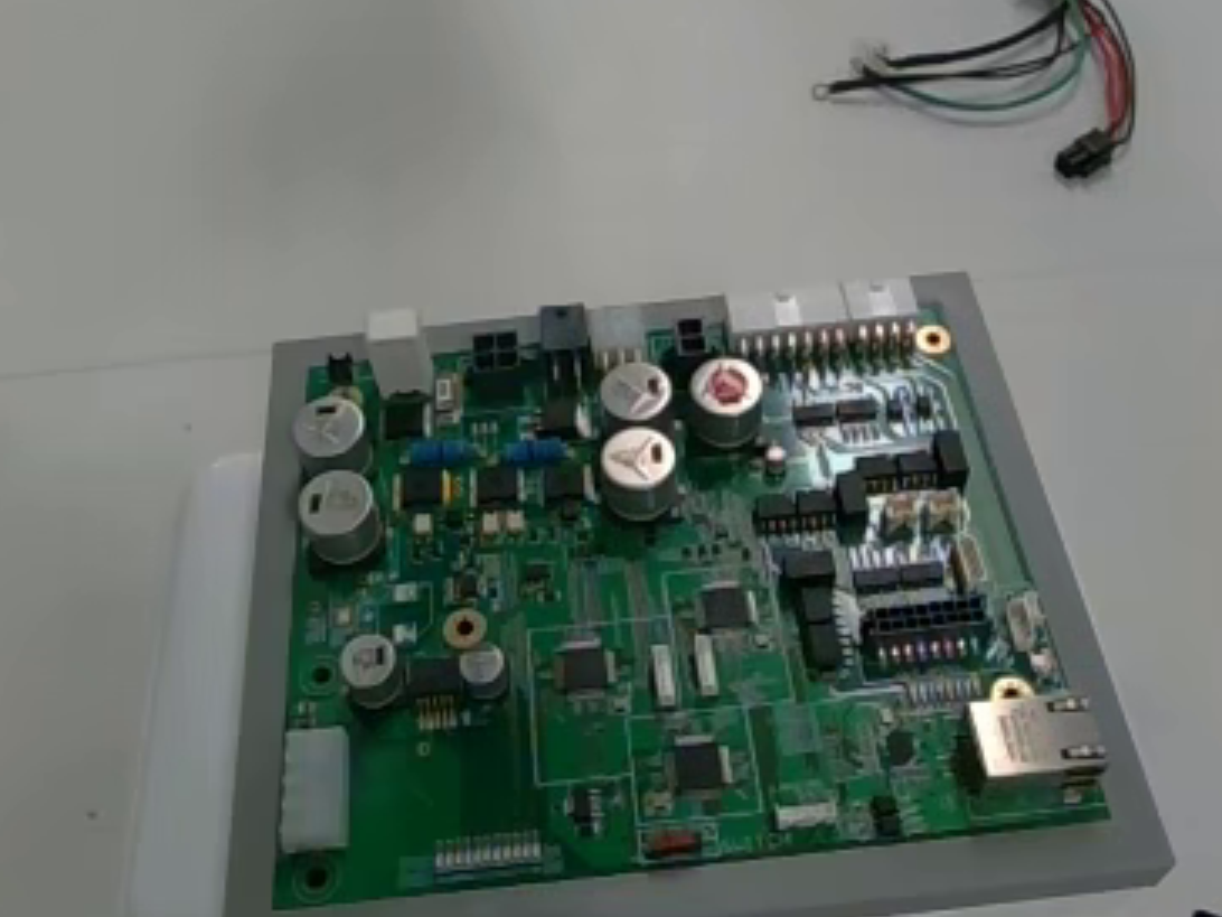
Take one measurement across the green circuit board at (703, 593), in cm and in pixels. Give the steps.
Real size: about 17.0 cm
Edges: (289, 632), (1021, 564)
Size in the image = sqrt((1021 - 289)^2 + (632 - 564)^2) = 735 px
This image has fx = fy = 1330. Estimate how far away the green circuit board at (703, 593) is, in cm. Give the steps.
Depth = focal length * real size / size in the image = 1330 * 17.0 / 735 = 30.8 cm
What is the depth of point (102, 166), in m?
0.638
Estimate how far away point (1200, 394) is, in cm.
51.4
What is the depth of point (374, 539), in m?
0.313
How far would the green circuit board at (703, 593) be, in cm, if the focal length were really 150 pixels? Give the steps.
Depth = focal length * real size / size in the image = 150 * 17.0 / 735 = 3.5 cm
